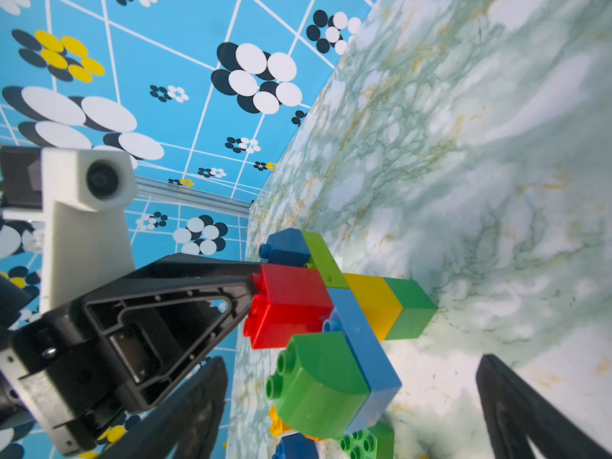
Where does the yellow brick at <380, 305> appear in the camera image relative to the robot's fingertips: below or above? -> above
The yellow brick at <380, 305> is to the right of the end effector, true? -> yes
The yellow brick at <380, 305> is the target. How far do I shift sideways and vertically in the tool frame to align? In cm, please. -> right: 2.3cm, down: 3.4cm
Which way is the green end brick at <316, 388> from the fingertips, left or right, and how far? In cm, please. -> left: 1.2cm
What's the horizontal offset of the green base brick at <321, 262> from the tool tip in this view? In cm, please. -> left: 1.8cm
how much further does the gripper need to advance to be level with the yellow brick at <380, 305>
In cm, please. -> about 6.9cm
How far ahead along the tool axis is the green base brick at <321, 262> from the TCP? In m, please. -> about 0.089m
